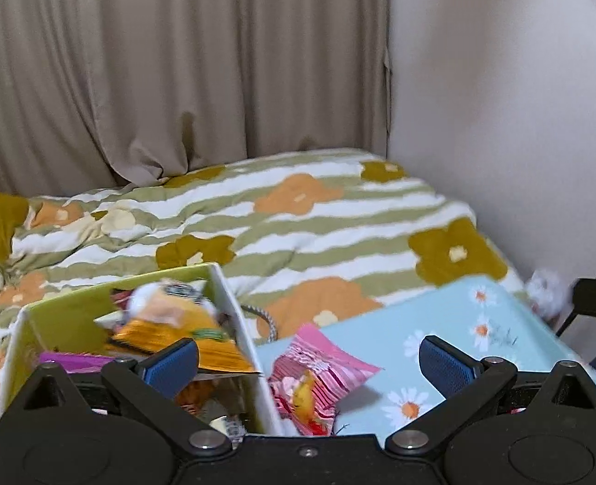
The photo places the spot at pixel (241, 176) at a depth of 117.7 cm.
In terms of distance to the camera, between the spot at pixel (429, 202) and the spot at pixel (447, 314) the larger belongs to the spot at pixel (429, 202).
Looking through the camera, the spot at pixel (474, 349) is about 40.5 cm away.
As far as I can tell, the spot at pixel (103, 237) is 91.8 cm from the camera.
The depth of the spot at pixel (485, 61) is 89.4 cm.
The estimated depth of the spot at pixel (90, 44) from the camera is 87.9 cm.
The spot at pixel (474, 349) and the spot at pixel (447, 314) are 7.1 cm apart.
